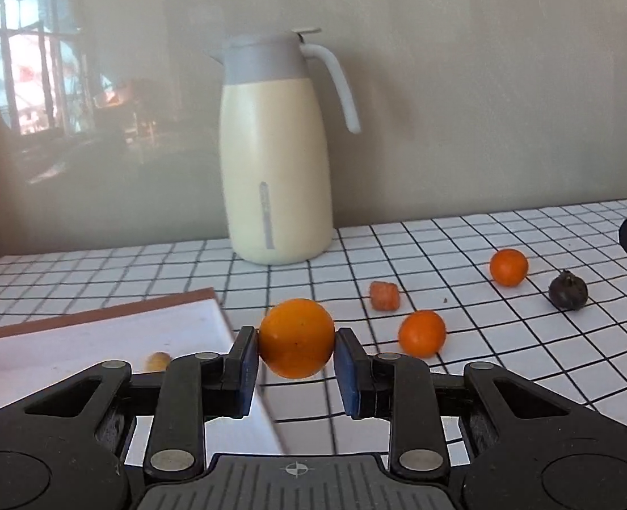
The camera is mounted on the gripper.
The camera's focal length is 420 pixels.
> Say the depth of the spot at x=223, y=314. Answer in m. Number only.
0.343
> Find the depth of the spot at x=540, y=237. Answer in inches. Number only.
21.1
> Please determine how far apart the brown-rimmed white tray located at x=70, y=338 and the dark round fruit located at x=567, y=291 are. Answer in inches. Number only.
18.7
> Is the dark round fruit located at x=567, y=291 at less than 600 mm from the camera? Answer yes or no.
Yes
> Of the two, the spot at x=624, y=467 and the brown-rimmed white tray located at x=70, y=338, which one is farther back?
brown-rimmed white tray located at x=70, y=338
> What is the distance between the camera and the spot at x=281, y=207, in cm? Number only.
48.9
